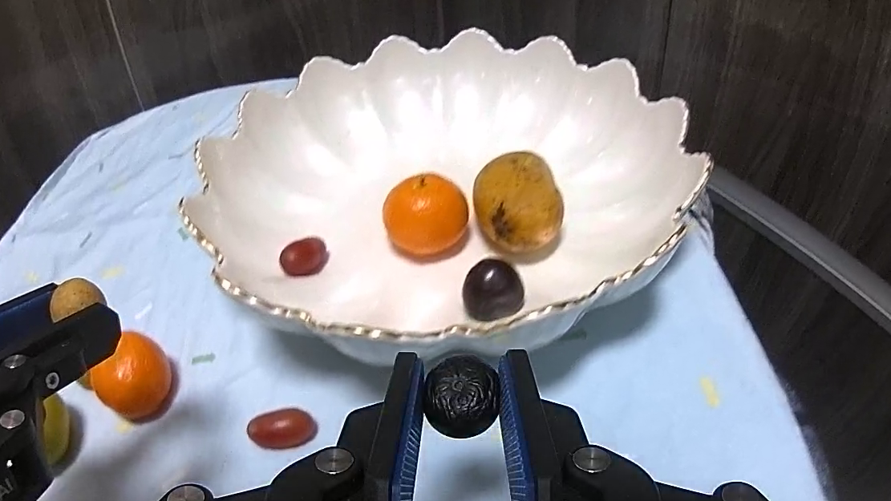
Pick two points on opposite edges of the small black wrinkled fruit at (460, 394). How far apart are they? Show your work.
Real size ~ 2.1 cm
Opposite edges: (460, 355), (460, 438)
Size in pixels = 438 - 355 = 83 px
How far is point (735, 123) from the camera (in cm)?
37.4
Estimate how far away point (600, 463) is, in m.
0.074
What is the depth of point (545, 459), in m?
0.077
